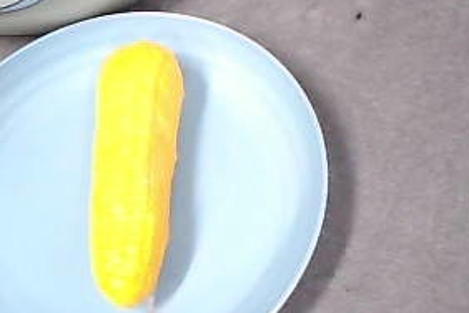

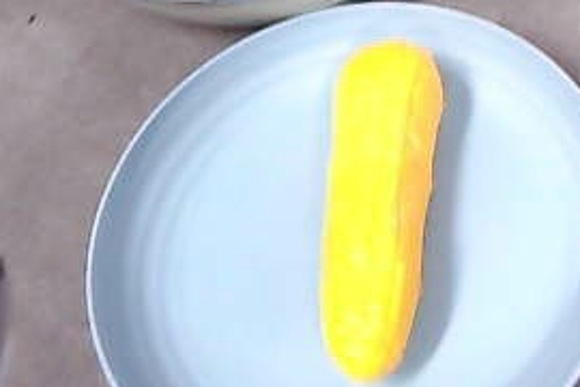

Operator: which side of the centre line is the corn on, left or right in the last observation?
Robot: right
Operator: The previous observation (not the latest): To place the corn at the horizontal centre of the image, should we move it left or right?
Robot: right
